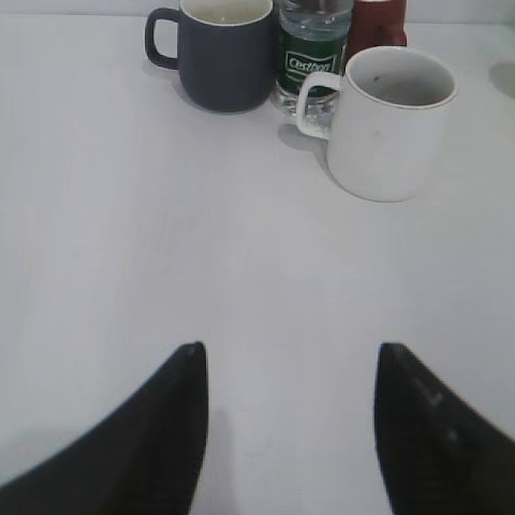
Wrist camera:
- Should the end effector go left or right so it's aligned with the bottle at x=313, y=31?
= right
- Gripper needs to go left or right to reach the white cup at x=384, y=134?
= right
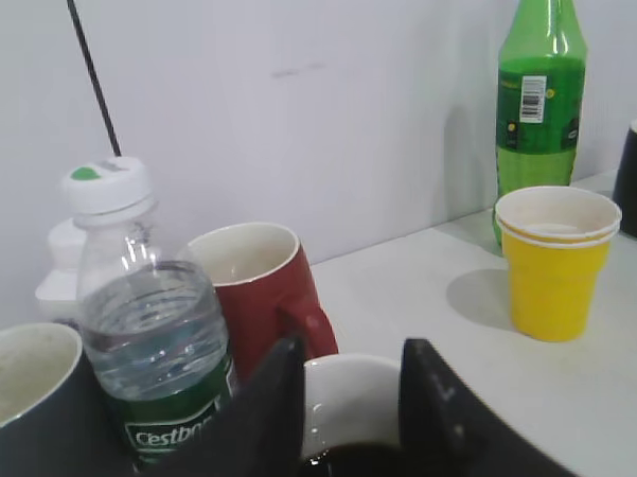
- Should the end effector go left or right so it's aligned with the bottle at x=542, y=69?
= right
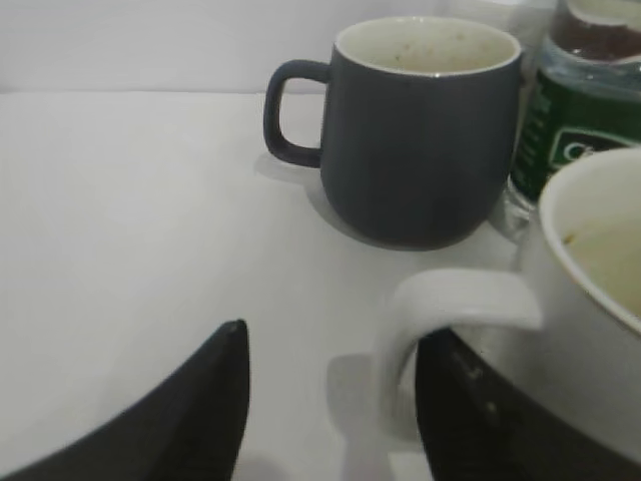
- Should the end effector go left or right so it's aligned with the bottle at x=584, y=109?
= right
